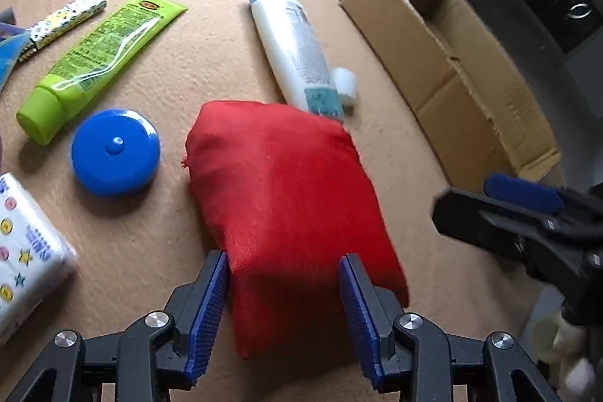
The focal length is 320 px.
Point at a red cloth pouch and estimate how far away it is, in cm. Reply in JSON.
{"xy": [281, 187], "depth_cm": 13.4}
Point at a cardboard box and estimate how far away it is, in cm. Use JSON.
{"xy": [482, 119], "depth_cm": 20.4}
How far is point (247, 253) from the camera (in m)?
0.114
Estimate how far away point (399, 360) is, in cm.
6.7
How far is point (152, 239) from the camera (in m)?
0.152
